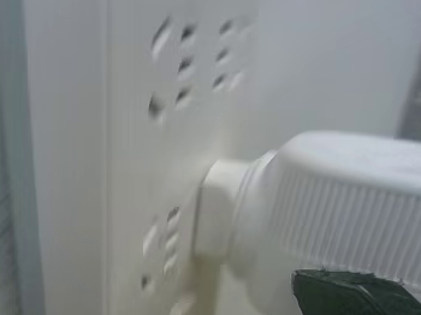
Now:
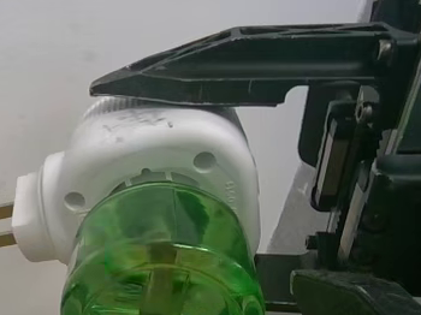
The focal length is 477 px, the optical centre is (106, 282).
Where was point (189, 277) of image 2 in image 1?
out of view
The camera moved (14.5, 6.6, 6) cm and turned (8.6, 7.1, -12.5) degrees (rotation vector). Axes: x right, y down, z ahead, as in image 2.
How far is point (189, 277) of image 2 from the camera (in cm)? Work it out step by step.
In image 1: out of view, so can't triangulate
Depth by eye ≈ 9.9 cm
